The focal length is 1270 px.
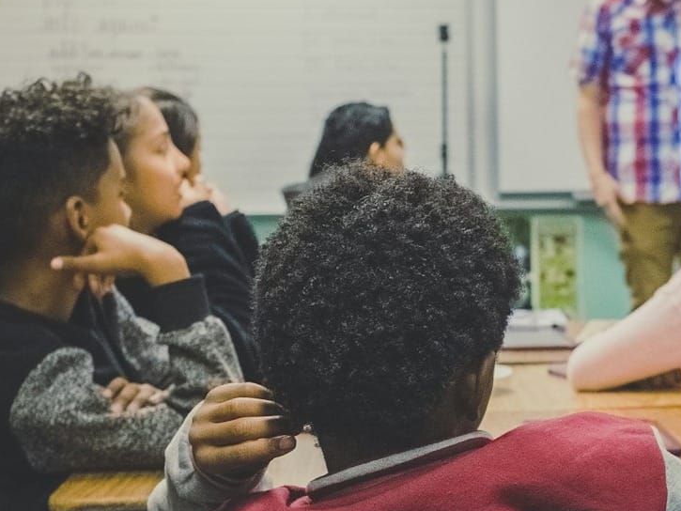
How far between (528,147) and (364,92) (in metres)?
0.67

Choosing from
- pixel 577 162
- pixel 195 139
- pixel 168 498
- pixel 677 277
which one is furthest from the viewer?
pixel 577 162

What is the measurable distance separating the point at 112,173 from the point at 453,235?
3.04 ft

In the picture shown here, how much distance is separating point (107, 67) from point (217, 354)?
3414mm

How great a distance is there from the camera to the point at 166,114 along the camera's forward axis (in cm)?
239

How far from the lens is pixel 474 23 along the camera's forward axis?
16.0 ft

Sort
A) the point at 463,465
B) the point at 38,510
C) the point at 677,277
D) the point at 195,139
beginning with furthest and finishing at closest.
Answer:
the point at 195,139 > the point at 677,277 > the point at 38,510 > the point at 463,465

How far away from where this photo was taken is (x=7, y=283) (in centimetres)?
170

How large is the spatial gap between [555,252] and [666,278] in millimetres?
766

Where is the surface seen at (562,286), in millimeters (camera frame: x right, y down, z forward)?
(873, 125, 4976)

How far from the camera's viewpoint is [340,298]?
0.89 m

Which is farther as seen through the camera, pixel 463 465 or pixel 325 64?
pixel 325 64

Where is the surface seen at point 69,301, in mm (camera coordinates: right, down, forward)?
(-352, 60, 1712)

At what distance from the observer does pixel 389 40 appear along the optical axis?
489cm

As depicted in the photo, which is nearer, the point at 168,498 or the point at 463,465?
the point at 463,465

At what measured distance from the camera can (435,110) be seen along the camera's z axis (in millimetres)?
4905

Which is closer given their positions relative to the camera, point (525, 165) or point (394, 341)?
point (394, 341)

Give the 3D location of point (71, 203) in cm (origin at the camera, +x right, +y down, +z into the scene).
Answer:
(-35, -7, 170)

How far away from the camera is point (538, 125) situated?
16.0 ft

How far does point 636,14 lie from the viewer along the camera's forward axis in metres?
4.34

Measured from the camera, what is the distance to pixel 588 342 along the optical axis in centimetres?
198

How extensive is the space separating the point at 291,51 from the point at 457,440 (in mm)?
4095

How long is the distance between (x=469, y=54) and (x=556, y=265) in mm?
894
